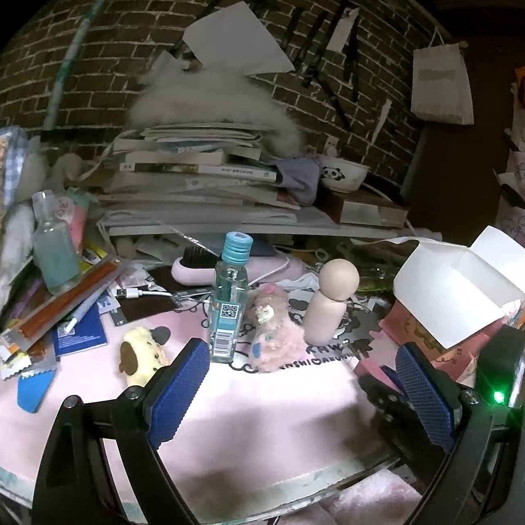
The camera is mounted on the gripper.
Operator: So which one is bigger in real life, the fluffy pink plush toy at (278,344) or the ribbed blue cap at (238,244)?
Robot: The fluffy pink plush toy
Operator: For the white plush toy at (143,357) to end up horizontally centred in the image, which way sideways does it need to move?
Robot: Right
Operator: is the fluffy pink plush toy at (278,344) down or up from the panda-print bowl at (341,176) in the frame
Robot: Down
